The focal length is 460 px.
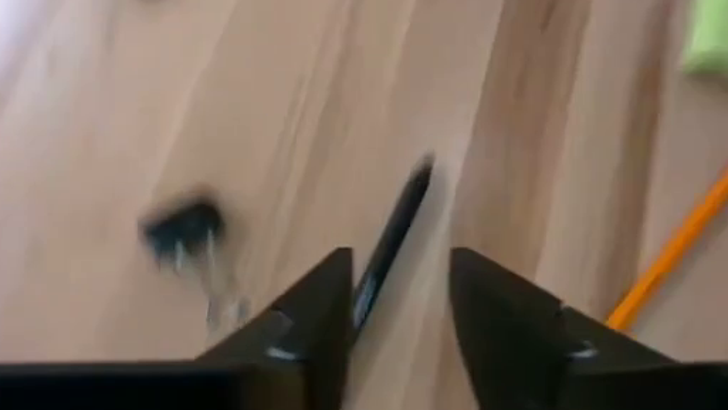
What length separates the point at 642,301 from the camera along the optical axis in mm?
201

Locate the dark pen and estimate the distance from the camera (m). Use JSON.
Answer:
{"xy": [389, 236], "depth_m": 0.205}

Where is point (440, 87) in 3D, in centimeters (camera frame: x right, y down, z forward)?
(3.7, -5.8, 22.2)

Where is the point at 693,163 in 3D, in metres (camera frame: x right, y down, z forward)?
(0.157, -0.020, 0.215)

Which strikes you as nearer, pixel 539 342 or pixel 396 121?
pixel 539 342

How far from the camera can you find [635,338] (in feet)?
0.655

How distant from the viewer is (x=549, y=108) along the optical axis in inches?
8.69

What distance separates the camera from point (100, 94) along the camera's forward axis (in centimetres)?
22.0

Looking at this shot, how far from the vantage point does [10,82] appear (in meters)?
0.220

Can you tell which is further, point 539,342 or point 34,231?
point 34,231

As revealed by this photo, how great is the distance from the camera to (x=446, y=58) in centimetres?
22.5

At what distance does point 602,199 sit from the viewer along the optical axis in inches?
8.34

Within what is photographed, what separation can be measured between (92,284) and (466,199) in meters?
0.170

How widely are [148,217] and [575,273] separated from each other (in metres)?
0.193

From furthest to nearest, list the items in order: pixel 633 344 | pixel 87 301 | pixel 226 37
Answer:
pixel 226 37 → pixel 87 301 → pixel 633 344

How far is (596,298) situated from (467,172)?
0.261 ft

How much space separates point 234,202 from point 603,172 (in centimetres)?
17.2

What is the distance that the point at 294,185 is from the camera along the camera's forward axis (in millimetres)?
212
